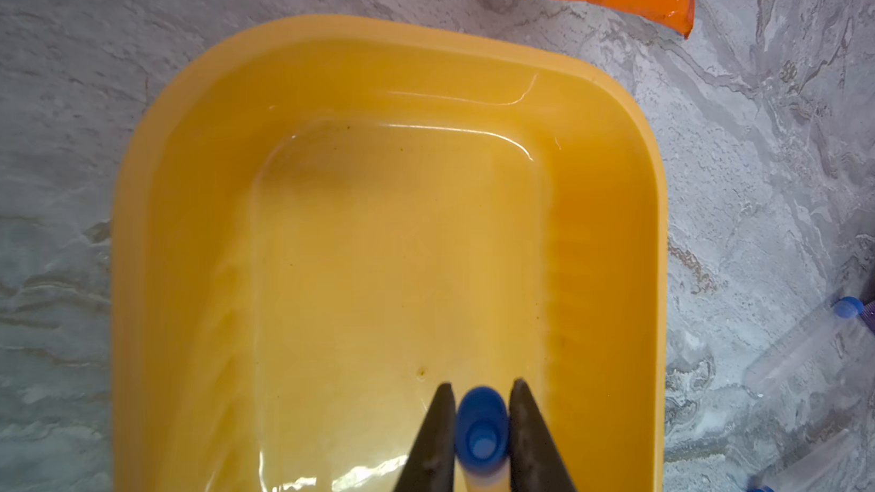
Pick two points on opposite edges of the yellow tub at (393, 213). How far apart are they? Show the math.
Real size ~ 15.6 cm
Edge pixels: (113, 268), (665, 268)
Apparent size = 665 - 113 = 552 px
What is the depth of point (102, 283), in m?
0.118
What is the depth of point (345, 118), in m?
0.145
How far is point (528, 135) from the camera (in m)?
0.174
